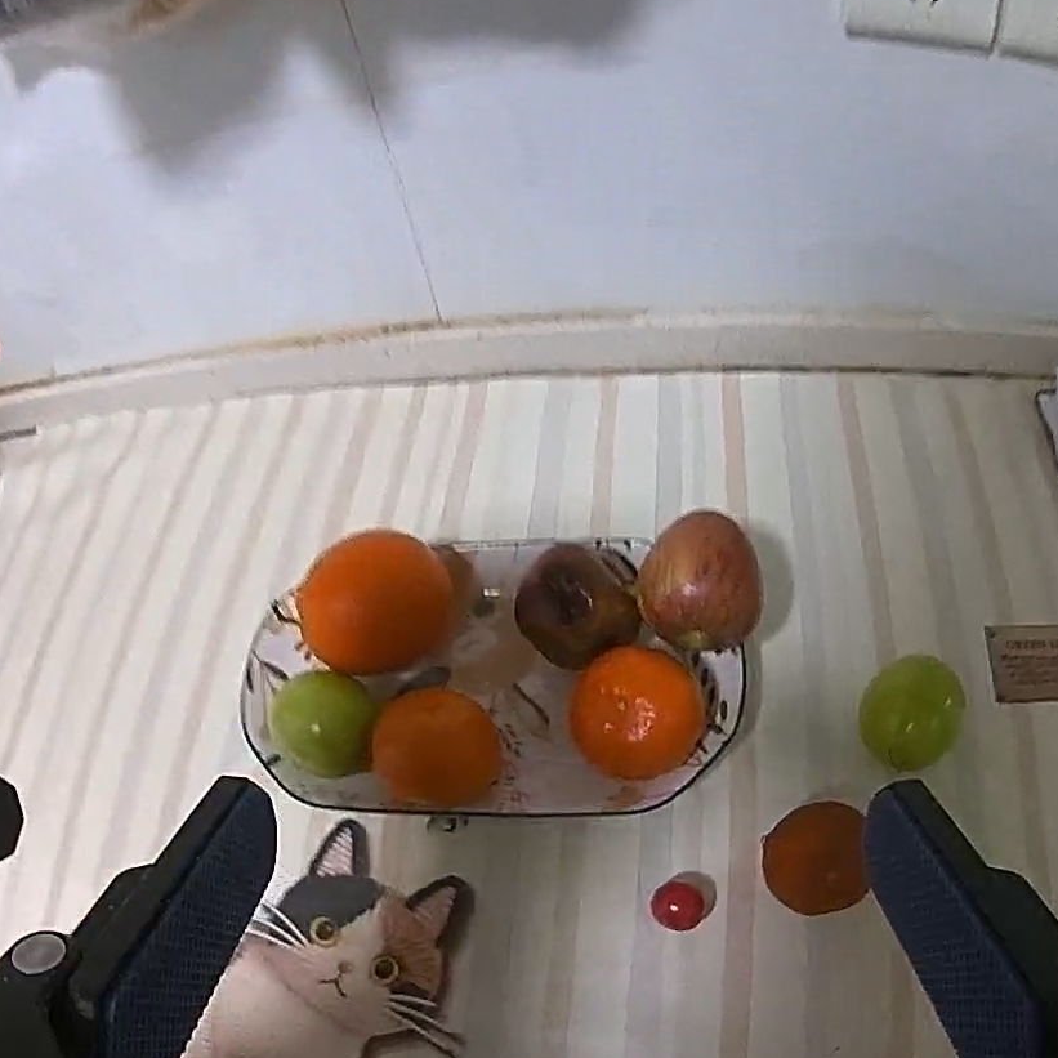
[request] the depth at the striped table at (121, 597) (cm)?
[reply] 49.7 cm.
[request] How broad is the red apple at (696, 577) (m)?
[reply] 0.058 m.
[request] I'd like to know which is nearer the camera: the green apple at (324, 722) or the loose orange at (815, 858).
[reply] The loose orange.
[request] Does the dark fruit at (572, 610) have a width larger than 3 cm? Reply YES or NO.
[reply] YES.
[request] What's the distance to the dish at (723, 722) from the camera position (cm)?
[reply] 37.9 cm.
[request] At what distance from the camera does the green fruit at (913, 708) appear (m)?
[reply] 0.348 m.
